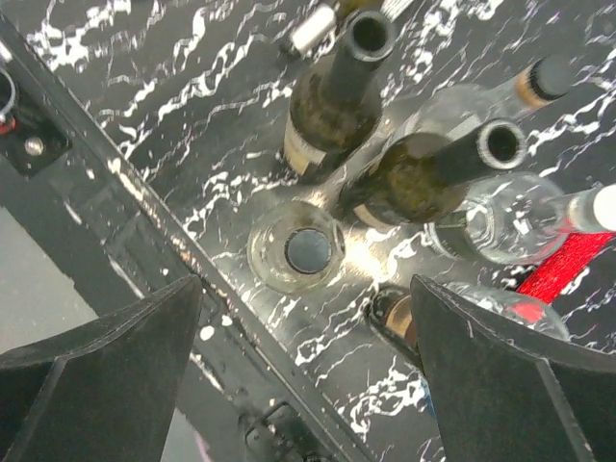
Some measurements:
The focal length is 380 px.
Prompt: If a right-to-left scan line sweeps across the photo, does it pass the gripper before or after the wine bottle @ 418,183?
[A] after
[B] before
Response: [A]

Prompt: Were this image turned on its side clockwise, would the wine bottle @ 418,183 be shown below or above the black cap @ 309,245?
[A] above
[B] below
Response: [B]

